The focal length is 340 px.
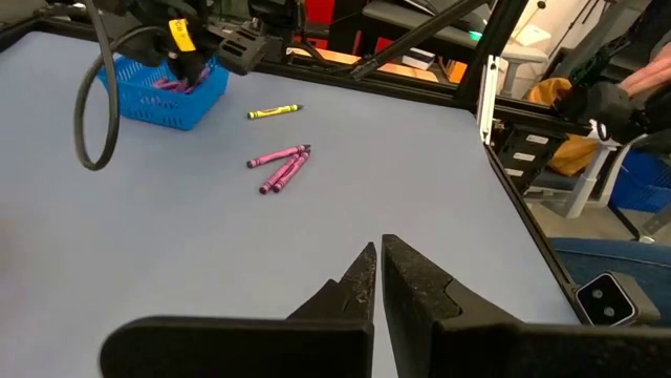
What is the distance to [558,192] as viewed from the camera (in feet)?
3.921

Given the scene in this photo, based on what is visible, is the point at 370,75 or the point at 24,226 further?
the point at 370,75

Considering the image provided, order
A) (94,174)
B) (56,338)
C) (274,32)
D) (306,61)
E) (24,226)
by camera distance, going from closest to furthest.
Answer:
1. (56,338)
2. (24,226)
3. (94,174)
4. (274,32)
5. (306,61)

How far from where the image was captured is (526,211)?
45.3 cm

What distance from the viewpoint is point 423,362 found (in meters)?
0.064

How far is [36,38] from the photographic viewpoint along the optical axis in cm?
50.9

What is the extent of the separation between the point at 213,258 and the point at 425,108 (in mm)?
460

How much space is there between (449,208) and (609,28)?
1.508 m

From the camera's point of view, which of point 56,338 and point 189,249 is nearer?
point 56,338

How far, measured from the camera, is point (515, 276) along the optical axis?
363 millimetres

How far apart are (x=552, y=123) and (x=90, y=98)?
2.544ft

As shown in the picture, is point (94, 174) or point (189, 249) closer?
point (189, 249)

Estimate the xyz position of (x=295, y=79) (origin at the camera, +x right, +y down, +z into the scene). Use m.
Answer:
(-0.075, -0.197, 0.591)

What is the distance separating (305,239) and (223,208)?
0.294 ft

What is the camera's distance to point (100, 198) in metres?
0.321

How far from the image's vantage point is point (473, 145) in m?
0.551

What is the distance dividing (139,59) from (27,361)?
24.4 cm

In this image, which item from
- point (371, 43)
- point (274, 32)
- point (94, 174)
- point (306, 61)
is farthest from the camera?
point (371, 43)

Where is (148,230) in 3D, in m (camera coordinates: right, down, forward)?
(-0.173, 0.035, 0.307)

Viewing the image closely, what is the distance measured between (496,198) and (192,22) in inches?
16.33

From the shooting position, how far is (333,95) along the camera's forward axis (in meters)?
0.577

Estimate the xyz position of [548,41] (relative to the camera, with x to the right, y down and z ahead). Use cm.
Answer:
(172.6, -123.8, 275.6)

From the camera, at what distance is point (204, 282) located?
11.09 inches
